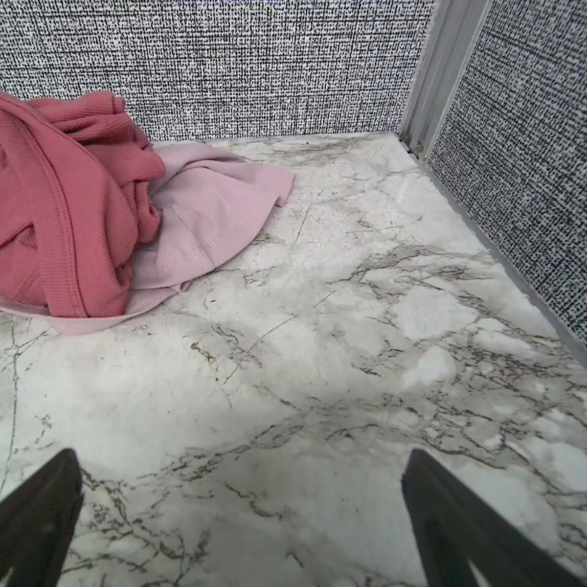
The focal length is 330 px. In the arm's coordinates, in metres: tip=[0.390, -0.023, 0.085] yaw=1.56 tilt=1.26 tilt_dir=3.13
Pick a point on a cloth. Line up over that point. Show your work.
Cloth: at (22, 204)
Going straight down, the gripper lands at: (243, 529)
Offset right in the image ≈ -0.127 m
Offset up in the image ≈ 0.137 m
Image right, in the arm's axes = (cos(yaw), sin(yaw)) = (cos(1.56), sin(1.56)) = (0.011, 1.000)
Image up, in the arm's axes = (-sin(yaw), cos(yaw)) = (-1.000, 0.011)
Move = offset right × image right + offset up × image up = -0.127 × (0.011, 1.000) + 0.137 × (-1.000, 0.011) = (-0.138, -0.125) m
New position = tip + move = (0.390, -0.023) + (-0.138, -0.125) = (0.252, -0.148) m
Distance to move = √((-0.138)² + (-0.125)²) = 0.186 m
Lined up to begin with (within 0.02 m)? 0.186 ≥ 0.02, so no
